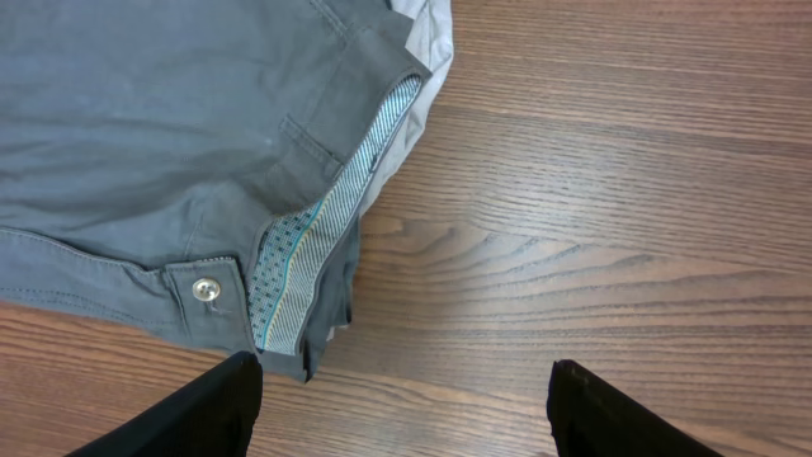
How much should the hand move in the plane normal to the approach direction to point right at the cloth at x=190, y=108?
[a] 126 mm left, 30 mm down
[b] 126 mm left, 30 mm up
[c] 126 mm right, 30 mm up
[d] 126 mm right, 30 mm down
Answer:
b
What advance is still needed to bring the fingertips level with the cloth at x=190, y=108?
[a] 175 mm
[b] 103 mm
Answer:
a
